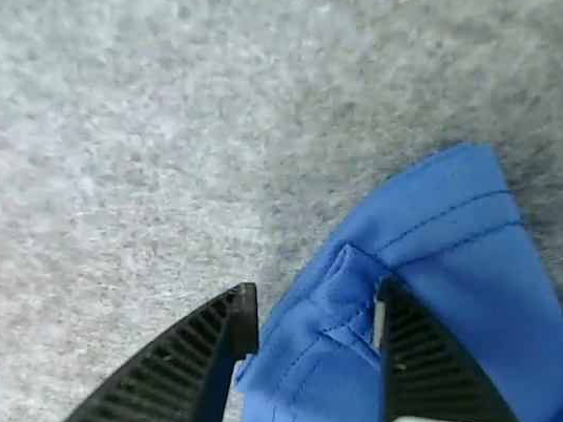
**Question:** What depth would a depth sensor at the camera report for the point at 360,236? Tell me briefly.
**Answer:** 117 millimetres, roughly.

**Question:** What depth would a depth sensor at the camera report for the point at 147,119? Tell me briefly.
**Answer:** Depth: 113 millimetres.

**Question:** Depth reading at the point at 205,59? Answer in a sentence.
**Answer:** It's 106 millimetres away.

**Question:** Distance between the point at 91,404 and the point at 205,59 please
Answer in a sentence.
**Answer:** The distance is about 73 millimetres.

**Question:** Distance of the point at 462,211 from the lens? Answer in a sentence.
**Answer:** The camera is 108 millimetres from the point at 462,211.

